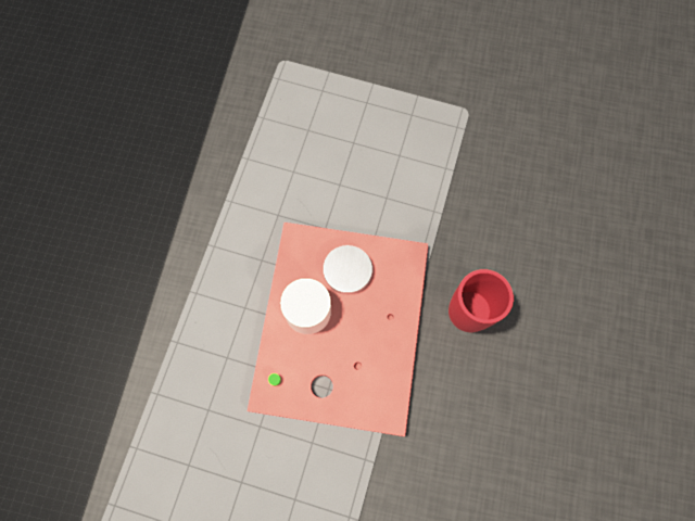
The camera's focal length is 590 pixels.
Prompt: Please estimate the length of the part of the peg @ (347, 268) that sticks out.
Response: 1.2 centimetres.

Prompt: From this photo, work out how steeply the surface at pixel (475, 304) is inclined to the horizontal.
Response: 0 degrees.

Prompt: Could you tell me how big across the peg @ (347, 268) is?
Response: 4.8 centimetres.

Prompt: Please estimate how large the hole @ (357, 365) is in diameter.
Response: 0.8 centimetres.

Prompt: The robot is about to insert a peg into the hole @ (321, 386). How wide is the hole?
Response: 2.2 centimetres.

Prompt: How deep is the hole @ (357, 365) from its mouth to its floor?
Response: 0.9 centimetres.

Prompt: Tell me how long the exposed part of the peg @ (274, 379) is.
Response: 1.0 centimetres.

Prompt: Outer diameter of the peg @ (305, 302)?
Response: 4.5 centimetres.

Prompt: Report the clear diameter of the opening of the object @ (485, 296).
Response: 4.4 centimetres.

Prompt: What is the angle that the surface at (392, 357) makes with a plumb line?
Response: 90 degrees.

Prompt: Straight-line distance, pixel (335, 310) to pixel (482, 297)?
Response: 15.0 centimetres.

